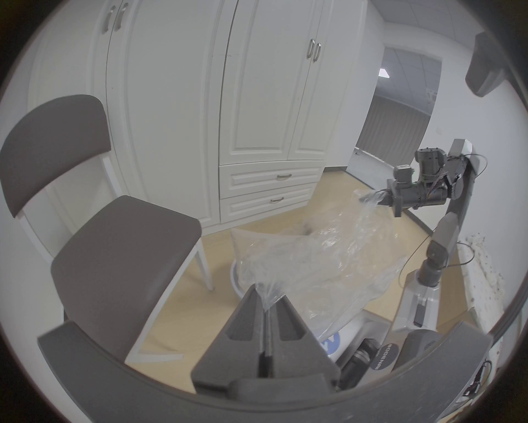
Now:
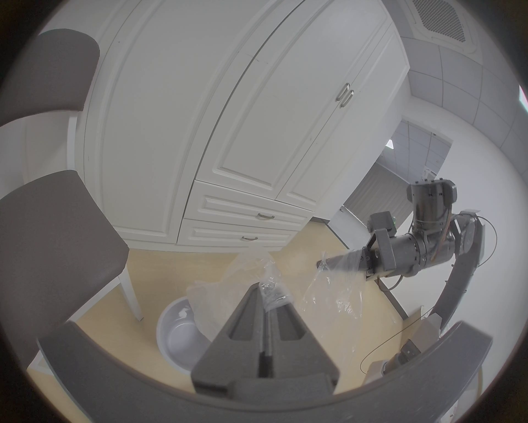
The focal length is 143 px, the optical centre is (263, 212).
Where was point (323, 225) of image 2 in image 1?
[341, 172]
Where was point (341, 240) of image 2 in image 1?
[364, 182]
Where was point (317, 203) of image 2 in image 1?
[325, 151]
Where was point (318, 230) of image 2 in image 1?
[338, 178]
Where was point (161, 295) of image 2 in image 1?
[222, 265]
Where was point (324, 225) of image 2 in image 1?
[342, 172]
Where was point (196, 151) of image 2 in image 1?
[212, 143]
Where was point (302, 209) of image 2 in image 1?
[313, 161]
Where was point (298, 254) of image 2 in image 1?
[324, 203]
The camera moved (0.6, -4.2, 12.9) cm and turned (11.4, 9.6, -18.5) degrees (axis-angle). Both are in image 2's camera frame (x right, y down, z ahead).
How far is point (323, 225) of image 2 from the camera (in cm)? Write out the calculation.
Same point in image 1: (341, 172)
Lens distortion: too large to triangulate
Depth ≈ 241.9 cm
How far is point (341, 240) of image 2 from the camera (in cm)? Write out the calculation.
Same point in image 1: (364, 182)
Lens distortion: too large to triangulate
Depth ≈ 230.0 cm
